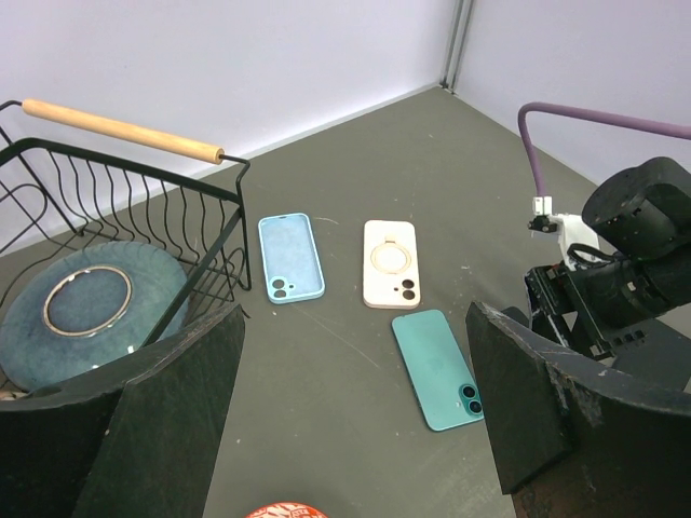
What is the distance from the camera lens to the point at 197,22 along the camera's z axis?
1.913 feet

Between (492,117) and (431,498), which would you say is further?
(492,117)

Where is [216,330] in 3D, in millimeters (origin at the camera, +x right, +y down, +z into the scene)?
(-39, 21, 122)

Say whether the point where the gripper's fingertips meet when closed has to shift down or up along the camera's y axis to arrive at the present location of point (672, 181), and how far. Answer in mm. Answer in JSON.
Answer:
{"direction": "up", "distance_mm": 75}

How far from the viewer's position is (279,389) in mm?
482

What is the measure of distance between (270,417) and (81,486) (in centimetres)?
42.2

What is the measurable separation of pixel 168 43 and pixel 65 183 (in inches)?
9.47

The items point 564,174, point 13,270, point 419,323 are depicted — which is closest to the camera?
point 419,323

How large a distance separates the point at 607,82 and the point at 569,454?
80.3 cm

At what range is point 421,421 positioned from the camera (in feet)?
1.52

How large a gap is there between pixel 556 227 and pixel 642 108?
0.41 meters

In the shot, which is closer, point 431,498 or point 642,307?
point 642,307

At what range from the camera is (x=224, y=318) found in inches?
5.07

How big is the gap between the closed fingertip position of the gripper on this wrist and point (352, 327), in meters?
0.39

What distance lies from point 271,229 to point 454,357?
318mm

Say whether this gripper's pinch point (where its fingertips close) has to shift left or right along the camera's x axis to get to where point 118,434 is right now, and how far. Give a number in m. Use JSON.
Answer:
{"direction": "left", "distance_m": 0.041}

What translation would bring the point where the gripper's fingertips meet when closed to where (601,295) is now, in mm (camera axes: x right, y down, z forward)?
(226, 13, 230)

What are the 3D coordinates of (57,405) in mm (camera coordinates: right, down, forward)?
(-43, 21, 61)

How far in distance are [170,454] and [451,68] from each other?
3.316 ft

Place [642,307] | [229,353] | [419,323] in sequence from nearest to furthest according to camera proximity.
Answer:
[229,353], [642,307], [419,323]

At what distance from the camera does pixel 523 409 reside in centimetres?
9.9

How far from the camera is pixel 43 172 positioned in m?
0.55

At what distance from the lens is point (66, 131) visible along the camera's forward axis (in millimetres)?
567

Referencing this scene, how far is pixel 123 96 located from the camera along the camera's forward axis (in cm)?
58.7

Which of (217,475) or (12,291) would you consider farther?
(12,291)

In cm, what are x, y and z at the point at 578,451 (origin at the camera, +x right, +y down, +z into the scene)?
(4.1, 3.4, 7.4)

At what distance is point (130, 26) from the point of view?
1.766 ft
